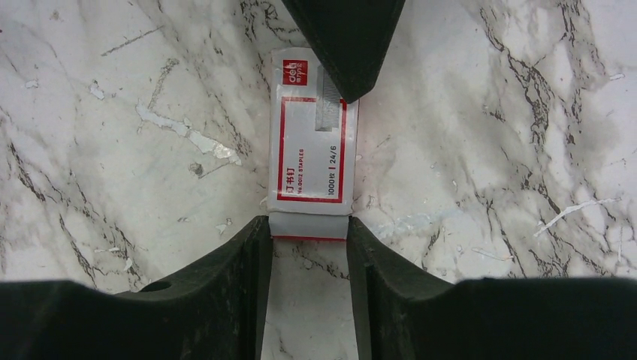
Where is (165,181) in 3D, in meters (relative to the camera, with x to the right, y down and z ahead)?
(-0.073, 0.000, 0.153)

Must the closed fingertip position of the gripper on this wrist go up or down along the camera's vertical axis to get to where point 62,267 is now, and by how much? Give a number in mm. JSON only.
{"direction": "down", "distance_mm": 23}

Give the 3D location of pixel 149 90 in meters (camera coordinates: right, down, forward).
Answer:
(-0.079, -0.042, 0.150)

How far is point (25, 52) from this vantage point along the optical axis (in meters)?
0.149

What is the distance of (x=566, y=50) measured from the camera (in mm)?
146

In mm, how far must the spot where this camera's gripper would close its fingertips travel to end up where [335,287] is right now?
35

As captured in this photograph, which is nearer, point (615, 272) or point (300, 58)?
point (300, 58)

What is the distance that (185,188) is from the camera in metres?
0.153

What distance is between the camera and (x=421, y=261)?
154mm

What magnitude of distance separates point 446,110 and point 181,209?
13.2cm

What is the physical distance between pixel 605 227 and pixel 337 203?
0.129 m

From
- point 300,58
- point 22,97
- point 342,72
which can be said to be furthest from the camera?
point 22,97

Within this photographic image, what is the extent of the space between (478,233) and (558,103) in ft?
0.229

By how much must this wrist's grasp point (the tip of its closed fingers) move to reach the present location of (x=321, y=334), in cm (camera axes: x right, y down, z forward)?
(0.6, 5.5, 0.8)

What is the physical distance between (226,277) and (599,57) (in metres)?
0.182

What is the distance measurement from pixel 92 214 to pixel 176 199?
42 mm

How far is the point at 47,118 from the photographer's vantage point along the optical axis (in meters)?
0.151

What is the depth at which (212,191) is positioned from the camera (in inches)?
6.01

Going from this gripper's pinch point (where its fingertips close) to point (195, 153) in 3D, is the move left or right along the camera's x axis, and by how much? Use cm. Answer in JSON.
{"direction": "left", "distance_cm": 5.3}

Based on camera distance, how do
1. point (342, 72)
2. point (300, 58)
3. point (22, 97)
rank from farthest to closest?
1. point (22, 97)
2. point (300, 58)
3. point (342, 72)

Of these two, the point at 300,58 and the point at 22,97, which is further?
the point at 22,97

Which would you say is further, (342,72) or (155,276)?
(155,276)

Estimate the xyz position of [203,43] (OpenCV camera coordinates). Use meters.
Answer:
(-0.053, -0.063, 0.148)

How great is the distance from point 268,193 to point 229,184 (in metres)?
0.026

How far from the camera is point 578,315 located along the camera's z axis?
3.1cm

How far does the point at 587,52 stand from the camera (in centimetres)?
14.6

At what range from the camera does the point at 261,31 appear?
5.79 inches
